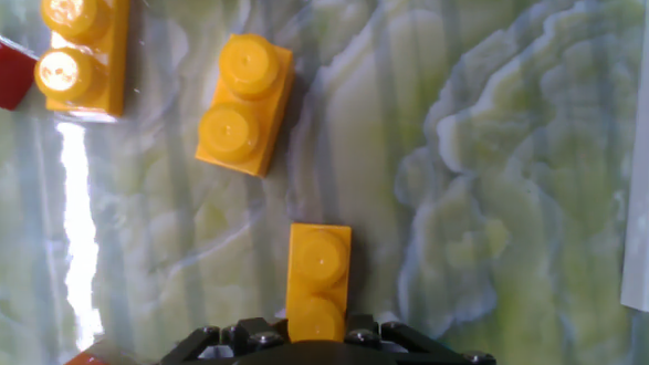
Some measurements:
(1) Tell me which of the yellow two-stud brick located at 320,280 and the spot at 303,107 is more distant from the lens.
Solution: That's the spot at 303,107.
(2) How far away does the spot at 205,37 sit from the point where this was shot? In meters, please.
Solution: Approximately 0.274 meters.
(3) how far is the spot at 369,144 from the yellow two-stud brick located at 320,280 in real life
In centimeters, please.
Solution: Somewhere around 8.4 centimeters.
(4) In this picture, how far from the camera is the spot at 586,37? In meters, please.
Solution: Maybe 0.280 meters.
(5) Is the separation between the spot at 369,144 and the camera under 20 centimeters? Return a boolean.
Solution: false
